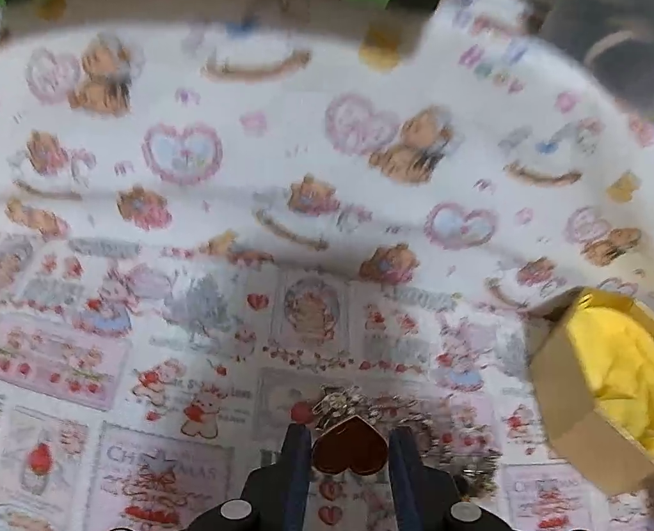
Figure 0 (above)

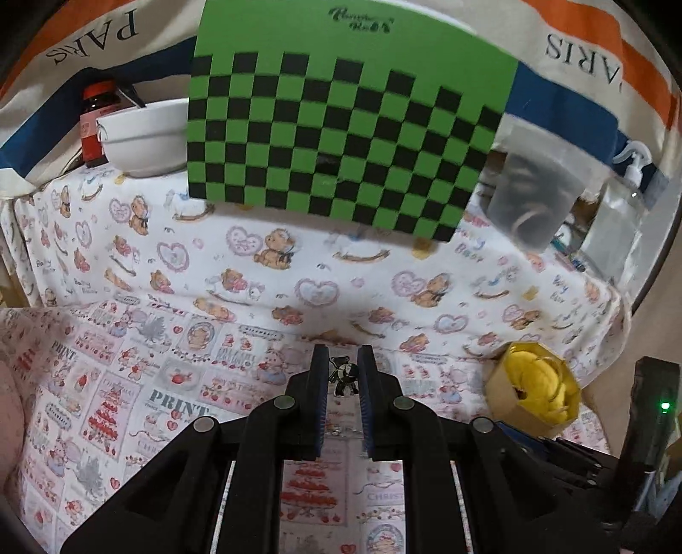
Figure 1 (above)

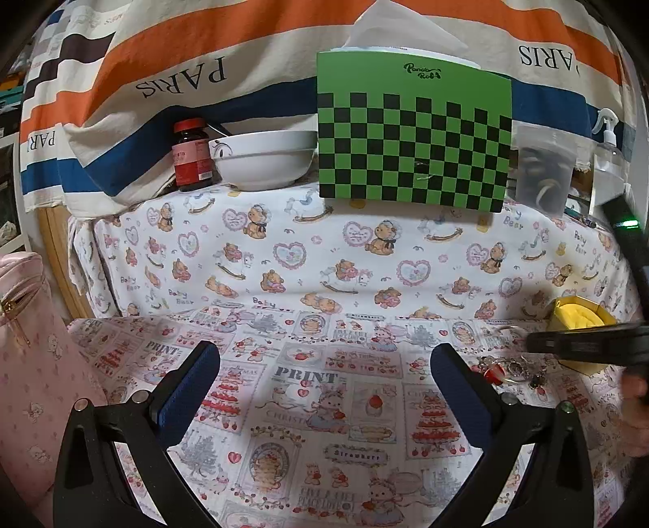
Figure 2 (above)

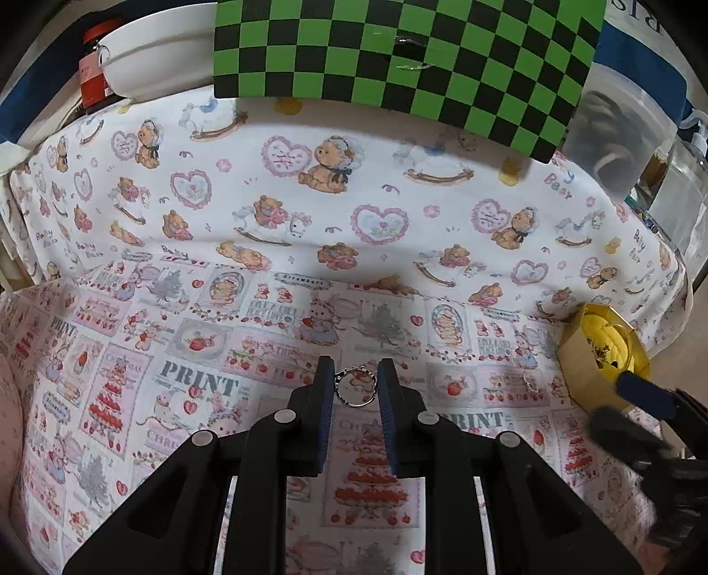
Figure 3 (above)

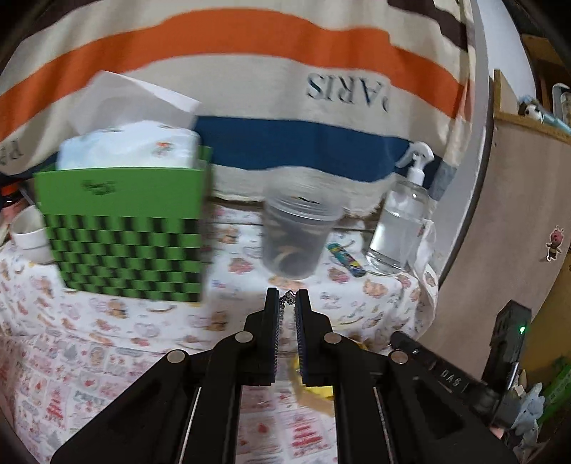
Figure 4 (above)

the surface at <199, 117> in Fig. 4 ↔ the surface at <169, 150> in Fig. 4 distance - 9.1 centimeters
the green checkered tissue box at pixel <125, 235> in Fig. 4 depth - 14.5 centimeters
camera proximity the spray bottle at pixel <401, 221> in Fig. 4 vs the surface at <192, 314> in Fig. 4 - The surface at <192, 314> in Fig. 4
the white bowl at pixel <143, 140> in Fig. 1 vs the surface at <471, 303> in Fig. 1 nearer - The white bowl at pixel <143, 140> in Fig. 1
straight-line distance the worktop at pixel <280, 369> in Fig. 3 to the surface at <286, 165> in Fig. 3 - 12.1 centimeters
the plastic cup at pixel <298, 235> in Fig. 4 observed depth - 24.0 centimeters
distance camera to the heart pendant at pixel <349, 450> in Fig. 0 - 13.2 centimeters
